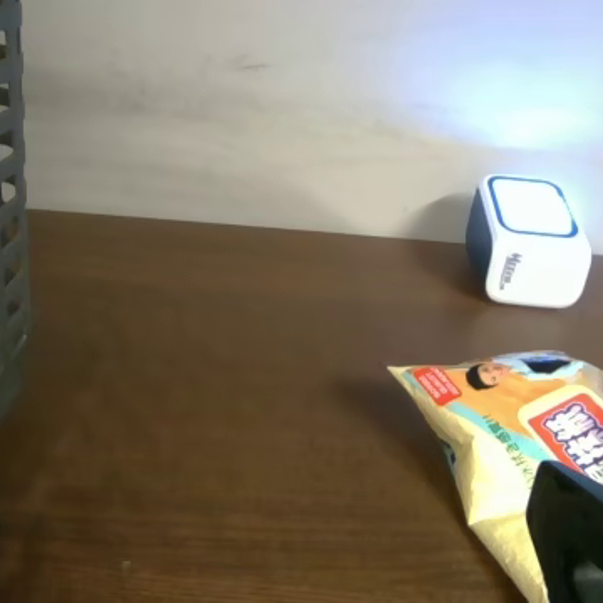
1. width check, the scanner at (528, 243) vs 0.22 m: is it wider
no
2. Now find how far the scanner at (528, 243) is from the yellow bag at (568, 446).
About 0.242 m, straight-line.
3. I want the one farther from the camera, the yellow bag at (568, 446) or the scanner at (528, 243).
Probably the scanner.
